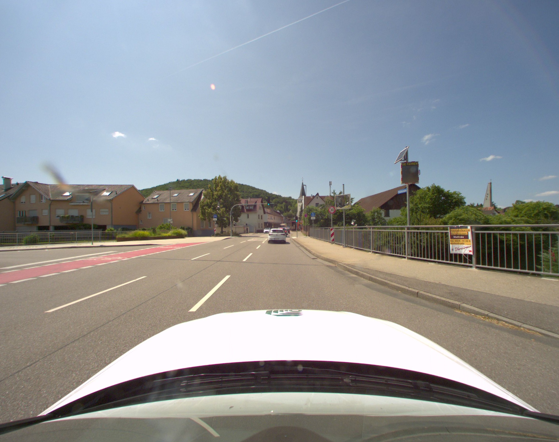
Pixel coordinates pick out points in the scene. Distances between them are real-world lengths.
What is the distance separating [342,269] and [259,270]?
116 inches

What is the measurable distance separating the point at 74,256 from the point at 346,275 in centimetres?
1423

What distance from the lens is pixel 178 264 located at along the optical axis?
919 cm

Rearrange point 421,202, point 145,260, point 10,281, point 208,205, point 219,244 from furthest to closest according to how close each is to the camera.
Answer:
point 208,205
point 421,202
point 219,244
point 145,260
point 10,281

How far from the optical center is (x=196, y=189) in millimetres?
46721

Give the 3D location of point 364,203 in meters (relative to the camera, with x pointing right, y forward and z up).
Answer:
(21.78, 56.79, 4.45)

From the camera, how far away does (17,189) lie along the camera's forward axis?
42.8m

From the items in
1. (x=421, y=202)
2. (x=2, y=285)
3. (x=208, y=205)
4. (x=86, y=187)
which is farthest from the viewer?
(x=86, y=187)

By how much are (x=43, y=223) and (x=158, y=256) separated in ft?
146

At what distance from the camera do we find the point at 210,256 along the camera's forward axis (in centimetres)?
1164

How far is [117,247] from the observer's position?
1843 cm

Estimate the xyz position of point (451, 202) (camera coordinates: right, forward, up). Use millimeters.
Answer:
(21239, 27442, 2185)

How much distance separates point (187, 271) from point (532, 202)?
53.8m

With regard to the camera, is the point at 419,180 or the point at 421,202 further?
the point at 421,202

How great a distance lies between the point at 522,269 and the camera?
5.69m

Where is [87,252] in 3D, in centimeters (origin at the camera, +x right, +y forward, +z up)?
(-1227, 1430, -201)

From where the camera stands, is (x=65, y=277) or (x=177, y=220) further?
(x=177, y=220)

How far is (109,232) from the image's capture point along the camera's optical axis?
35.1 meters

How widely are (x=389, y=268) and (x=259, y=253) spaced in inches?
302

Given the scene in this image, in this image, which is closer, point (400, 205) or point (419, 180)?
point (419, 180)

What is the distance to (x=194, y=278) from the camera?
661 cm

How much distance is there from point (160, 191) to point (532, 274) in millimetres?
54128

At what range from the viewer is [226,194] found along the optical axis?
38.5 metres
